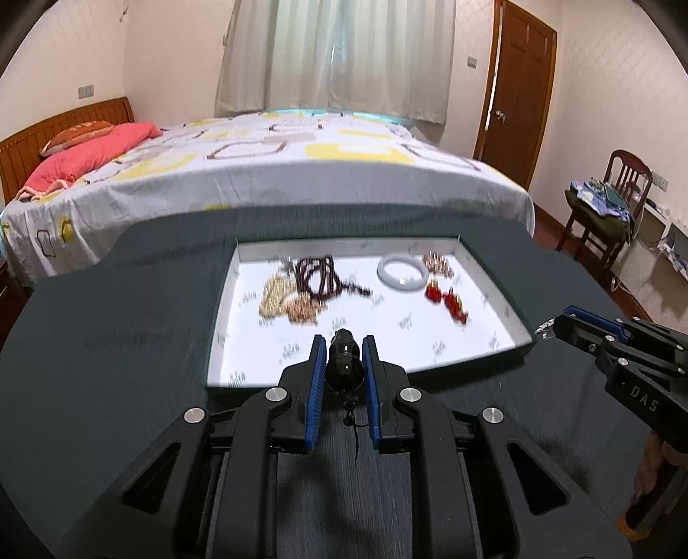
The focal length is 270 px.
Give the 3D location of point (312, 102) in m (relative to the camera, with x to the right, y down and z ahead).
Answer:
(-0.216, -1.209, 1.536)

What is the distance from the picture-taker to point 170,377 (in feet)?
0.678

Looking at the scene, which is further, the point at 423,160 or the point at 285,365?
the point at 423,160

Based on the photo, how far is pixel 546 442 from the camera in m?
0.168

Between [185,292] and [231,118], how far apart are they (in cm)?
170.7

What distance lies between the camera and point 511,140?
1.832 m

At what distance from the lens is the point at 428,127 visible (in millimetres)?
1779

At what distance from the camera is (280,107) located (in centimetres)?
152.7

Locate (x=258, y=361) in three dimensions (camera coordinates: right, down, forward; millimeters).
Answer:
(-80, 78, 236)

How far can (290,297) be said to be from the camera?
305mm

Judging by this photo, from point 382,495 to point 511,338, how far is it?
23.2 cm

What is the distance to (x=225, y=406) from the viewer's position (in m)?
0.198

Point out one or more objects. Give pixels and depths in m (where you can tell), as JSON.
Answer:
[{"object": "dark cord", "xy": [355, 436]}, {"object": "white bangle", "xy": [403, 273]}, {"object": "black pendant", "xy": [343, 363], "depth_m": 0.110}, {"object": "dark table", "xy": [106, 327]}]

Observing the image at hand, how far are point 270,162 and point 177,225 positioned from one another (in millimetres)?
237

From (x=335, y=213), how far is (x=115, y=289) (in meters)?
0.418

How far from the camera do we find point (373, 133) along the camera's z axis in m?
0.966

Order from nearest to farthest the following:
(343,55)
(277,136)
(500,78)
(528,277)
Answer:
(528,277) < (277,136) < (343,55) < (500,78)
